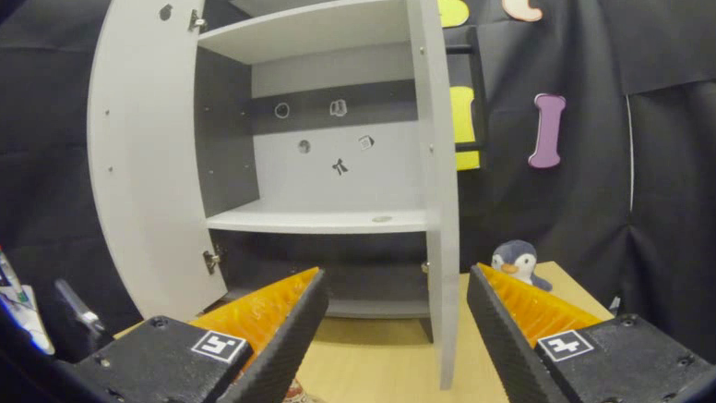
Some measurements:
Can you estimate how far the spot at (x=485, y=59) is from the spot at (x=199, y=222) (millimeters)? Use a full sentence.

The vector from the spot at (x=199, y=222) to the spot at (x=485, y=59) has a length of 975 mm.

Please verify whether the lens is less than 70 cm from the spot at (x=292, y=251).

No

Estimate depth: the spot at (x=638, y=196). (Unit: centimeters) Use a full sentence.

The spot at (x=638, y=196) appears at a camera distance of 72.6 cm.

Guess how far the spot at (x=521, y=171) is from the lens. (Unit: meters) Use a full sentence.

In camera coordinates, the spot at (x=521, y=171) has a depth of 0.892 m.

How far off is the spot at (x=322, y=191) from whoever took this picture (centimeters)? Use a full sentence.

The estimated depth of the spot at (x=322, y=191) from the camera is 81.4 cm.

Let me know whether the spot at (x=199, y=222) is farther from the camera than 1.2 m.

No

